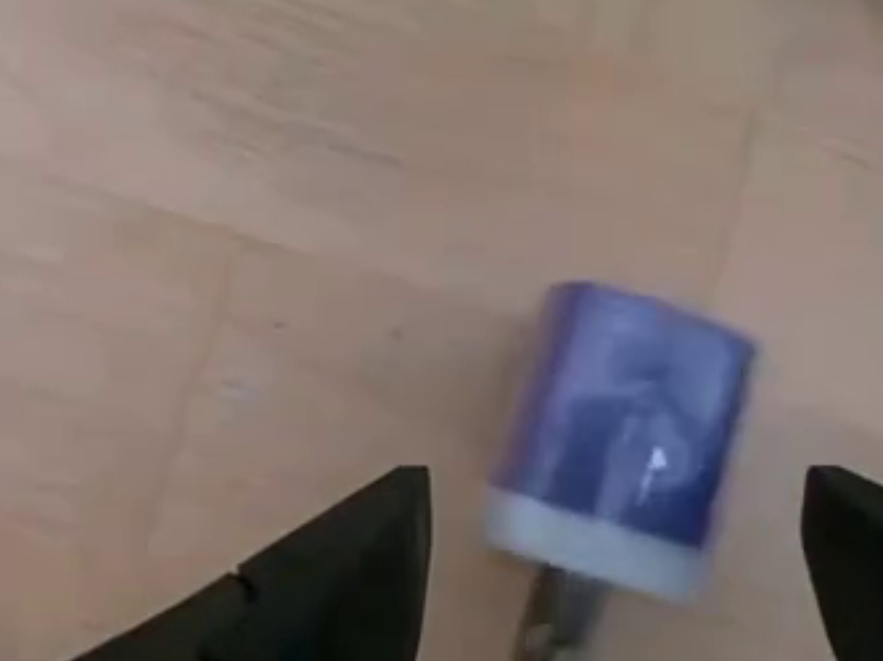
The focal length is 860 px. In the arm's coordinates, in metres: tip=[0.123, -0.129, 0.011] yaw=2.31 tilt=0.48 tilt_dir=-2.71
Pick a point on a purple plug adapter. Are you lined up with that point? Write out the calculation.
Purple plug adapter: pixel (622, 440)
Where the gripper would land: (610, 497)
Offset right in the picture: about 0.002 m
Offset up in the picture: about 0.008 m
Picture right, in the arm's axes = (cos(yaw), sin(yaw)) = (cos(2.31), sin(2.31)) = (-0.674, 0.739)
Picture up, in the arm's axes = (-sin(yaw), cos(yaw)) = (-0.739, -0.674)
Move = offset right * picture right + offset up * picture up = 0.002 * (-0.674, 0.739) + 0.008 * (-0.739, -0.674) = (-0.007, -0.004) m
New position = tip + move = (0.123, -0.129) + (-0.007, -0.004) = (0.116, -0.133) m
Length of the move = sqrt((-0.007)^2 + (-0.004)^2) = 0.008 m
Lined up (within 0.02 m)? 0.008 < 0.02, so yes
